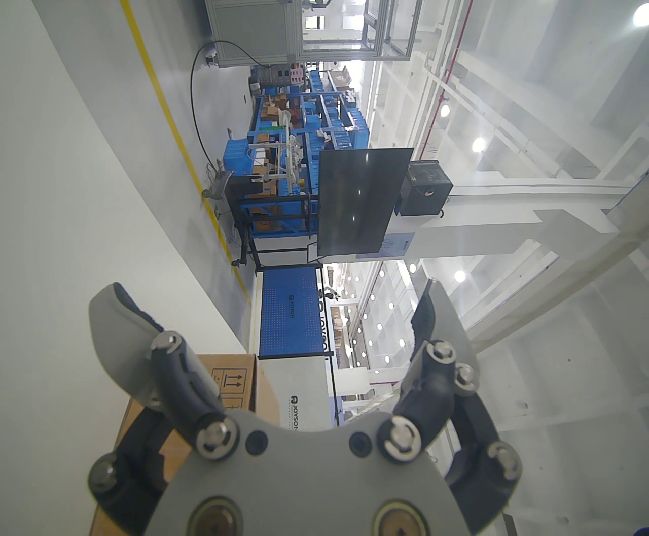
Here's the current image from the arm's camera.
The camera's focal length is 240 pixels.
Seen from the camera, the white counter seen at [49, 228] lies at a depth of 0.2 metres.
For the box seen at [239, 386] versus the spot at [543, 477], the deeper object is the spot at [543, 477].
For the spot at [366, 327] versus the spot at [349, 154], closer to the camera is the spot at [349, 154].
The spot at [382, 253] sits 3.7 metres from the camera.
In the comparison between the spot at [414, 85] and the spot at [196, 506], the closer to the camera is the spot at [196, 506].
